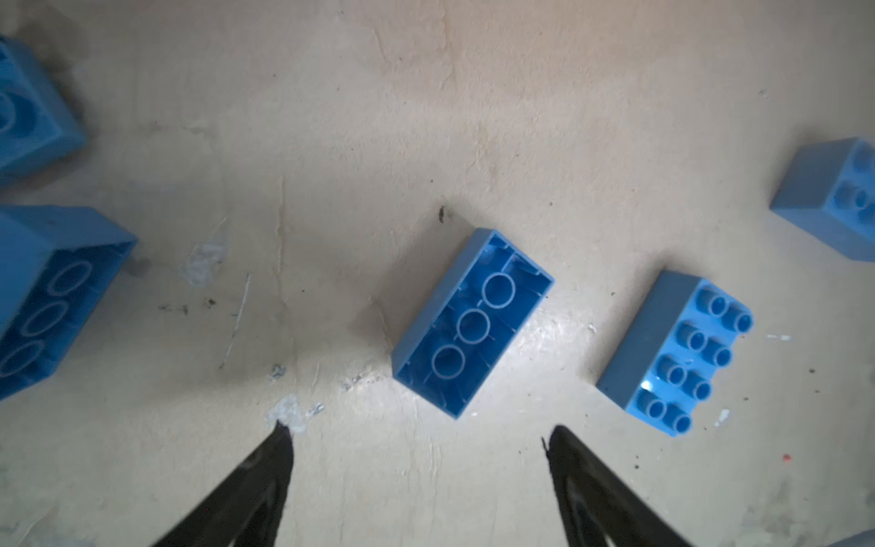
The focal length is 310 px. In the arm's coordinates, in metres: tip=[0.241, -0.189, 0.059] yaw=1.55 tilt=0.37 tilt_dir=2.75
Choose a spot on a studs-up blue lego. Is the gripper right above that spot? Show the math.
Studs-up blue lego: pixel (676, 346)
Spot straight below the gripper: (416, 400)
Offset right in the picture: about 0.115 m
Offset up in the picture: about 0.011 m
Picture right, in the arm's axes = (cos(yaw), sin(yaw)) = (cos(1.55), sin(1.55)) = (0.021, 1.000)
Picture up, in the arm's axes = (-sin(yaw), cos(yaw)) = (-1.000, 0.021)
Move = offset right * picture right + offset up * picture up = 0.115 * (0.021, 1.000) + 0.011 * (-1.000, 0.021) = (-0.009, 0.115) m
New position = tip + move = (0.241, -0.189) + (-0.009, 0.115) = (0.232, -0.074) m
Distance to move = sqrt((-0.009)^2 + 0.115^2) = 0.115 m
Lined up (within 0.02 m)? 0.115 >= 0.02, so no
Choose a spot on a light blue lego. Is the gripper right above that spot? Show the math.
Light blue lego: pixel (65, 251)
Spot straight below the gripper: (416, 400)
Offset right in the picture: about -0.113 m
Offset up in the picture: about 0.055 m
Picture right, in the arm's axes = (cos(yaw), sin(yaw)) = (cos(1.55), sin(1.55)) = (0.021, 1.000)
Picture up, in the arm's axes = (-sin(yaw), cos(yaw)) = (-1.000, 0.021)
Move = offset right * picture right + offset up * picture up = -0.113 * (0.021, 1.000) + 0.055 * (-1.000, 0.021) = (-0.057, -0.112) m
New position = tip + move = (0.241, -0.189) + (-0.057, -0.112) = (0.184, -0.301) m
Distance to move = sqrt((-0.057)^2 + (-0.112)^2) = 0.126 m
Lined up (within 0.02 m)? 0.126 >= 0.02, so no
